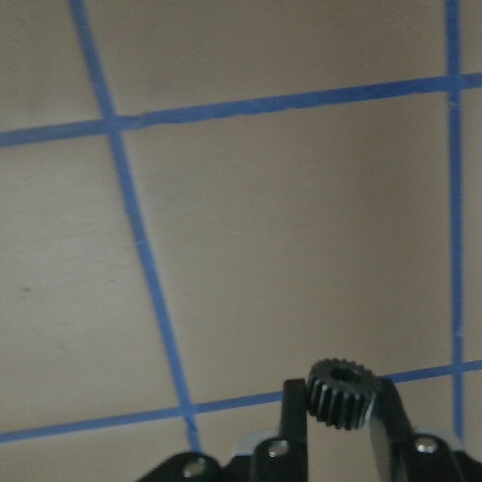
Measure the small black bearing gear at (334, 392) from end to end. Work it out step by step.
True span ≈ 2.1 cm
Endpoints: (307, 383), (374, 405)
Apparent span = √((374 - 307)² + (405 - 383)²) = 71 px
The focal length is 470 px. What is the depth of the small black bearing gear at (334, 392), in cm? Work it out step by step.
Distance = focal length × true span / apparent span = 470 × 2.1 / 71 = 13.9 cm
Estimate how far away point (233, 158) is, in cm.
33.2
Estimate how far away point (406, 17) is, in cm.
30.9
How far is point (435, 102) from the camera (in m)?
0.33
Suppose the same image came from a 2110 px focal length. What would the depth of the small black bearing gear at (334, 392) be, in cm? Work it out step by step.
Distance = focal length × true span / apparent span = 2110 × 2.1 / 71 = 62.4 cm
